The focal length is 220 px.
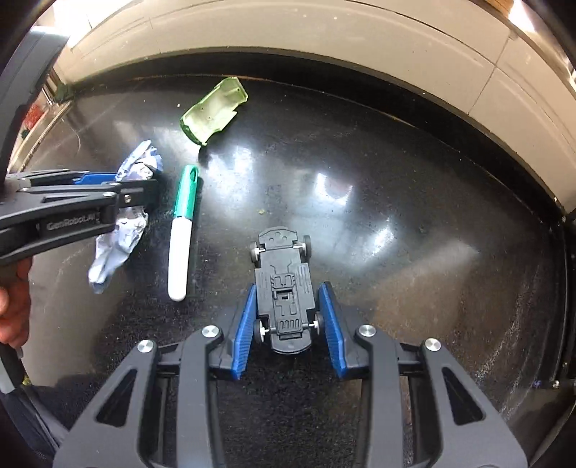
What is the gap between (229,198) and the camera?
16.0 centimetres

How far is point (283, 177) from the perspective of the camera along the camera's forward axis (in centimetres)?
16.6

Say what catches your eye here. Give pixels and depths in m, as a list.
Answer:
- upturned black toy chassis [283, 284]: 0.125 m

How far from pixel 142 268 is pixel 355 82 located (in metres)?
0.26

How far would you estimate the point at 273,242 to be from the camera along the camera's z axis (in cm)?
13.8

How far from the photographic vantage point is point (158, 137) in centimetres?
19.3

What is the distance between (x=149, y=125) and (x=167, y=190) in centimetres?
12.1

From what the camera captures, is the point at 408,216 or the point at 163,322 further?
the point at 408,216

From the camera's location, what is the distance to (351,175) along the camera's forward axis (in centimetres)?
16.5

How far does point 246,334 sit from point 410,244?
0.413 ft

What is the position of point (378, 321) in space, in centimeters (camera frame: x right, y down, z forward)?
(5.8, 5.4, 12.6)

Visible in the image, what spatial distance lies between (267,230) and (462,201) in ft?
0.58

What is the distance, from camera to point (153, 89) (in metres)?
0.24

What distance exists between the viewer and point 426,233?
0.15 meters

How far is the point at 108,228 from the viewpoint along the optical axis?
10.4 centimetres

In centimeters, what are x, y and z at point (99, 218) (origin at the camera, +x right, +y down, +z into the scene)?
(-11.5, -1.1, 9.9)

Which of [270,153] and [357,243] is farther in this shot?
[270,153]

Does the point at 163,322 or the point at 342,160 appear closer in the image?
the point at 163,322
